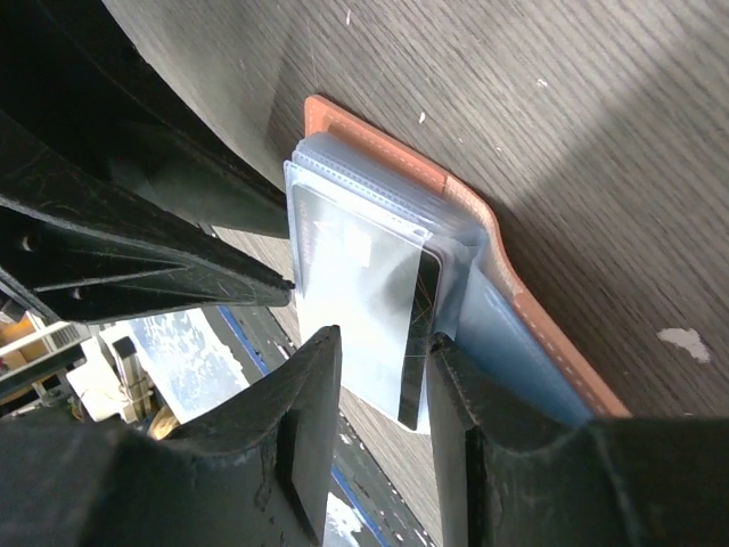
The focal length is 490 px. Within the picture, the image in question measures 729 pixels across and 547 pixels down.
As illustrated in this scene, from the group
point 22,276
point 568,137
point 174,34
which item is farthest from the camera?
point 174,34

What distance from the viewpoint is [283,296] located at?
17.8cm

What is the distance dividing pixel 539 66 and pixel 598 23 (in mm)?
14

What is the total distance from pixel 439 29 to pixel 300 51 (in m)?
0.058

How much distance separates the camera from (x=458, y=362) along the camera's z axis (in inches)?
4.32

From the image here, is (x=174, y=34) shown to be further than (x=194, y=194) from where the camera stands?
Yes

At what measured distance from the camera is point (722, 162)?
82 mm

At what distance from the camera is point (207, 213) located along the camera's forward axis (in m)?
0.191

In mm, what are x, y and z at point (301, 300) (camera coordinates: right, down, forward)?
(-22, 10, 177)

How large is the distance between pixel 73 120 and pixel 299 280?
0.089 meters

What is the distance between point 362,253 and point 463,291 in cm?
3.1

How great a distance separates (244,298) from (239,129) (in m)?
0.076

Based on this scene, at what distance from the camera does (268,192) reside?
17.9 centimetres

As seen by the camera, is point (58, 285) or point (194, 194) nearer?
point (58, 285)

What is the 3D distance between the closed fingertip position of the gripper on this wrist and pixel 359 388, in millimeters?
42

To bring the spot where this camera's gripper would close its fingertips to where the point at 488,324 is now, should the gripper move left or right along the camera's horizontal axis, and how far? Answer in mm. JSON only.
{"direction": "right", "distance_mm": 27}

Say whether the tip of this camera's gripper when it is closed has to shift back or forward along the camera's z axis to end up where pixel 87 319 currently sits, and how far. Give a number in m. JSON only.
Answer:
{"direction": "forward", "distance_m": 0.028}

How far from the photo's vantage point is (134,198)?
0.486 ft

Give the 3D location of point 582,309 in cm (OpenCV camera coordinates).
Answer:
(5.4, 0.9, 11.8)

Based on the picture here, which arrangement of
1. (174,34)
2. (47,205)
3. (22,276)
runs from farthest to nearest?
1. (174,34)
2. (22,276)
3. (47,205)

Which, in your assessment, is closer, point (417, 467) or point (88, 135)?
point (88, 135)

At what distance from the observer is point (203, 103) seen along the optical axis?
0.737ft

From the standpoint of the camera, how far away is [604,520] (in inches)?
1.29

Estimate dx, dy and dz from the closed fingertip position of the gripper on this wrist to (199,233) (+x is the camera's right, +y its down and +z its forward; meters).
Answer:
(-0.057, -0.033, 0.010)

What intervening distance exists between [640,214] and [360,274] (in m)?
0.077

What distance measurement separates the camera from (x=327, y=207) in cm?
14.2

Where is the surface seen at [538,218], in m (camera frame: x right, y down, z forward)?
(0.042, -0.013, 0.116)
